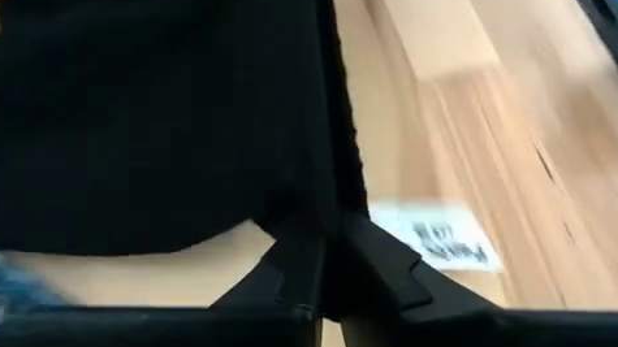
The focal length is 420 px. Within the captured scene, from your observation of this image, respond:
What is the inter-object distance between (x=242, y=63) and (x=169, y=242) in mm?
102

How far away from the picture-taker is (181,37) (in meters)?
0.23

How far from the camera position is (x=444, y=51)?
9.08 inches

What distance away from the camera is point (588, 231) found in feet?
0.65

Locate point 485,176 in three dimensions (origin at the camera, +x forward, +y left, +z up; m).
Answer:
(0.206, -0.083, -0.001)

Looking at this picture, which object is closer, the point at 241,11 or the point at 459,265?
the point at 459,265

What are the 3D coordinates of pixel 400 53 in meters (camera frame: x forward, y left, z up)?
(0.230, -0.049, 0.065)

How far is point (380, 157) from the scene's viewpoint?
0.21 meters

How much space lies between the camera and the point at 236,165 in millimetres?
206

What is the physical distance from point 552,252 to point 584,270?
14mm

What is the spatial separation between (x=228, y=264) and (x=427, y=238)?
91 millimetres

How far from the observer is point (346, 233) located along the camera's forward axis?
8.8 cm

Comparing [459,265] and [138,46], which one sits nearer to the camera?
[459,265]

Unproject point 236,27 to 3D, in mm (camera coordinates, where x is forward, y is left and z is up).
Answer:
(235, 42, 83)

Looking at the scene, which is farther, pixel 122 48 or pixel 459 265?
pixel 122 48

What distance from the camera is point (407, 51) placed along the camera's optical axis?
0.23 m

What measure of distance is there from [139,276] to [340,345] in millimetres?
95

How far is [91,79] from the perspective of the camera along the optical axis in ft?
0.74

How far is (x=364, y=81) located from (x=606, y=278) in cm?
14.0

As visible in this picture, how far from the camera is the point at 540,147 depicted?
0.21 m
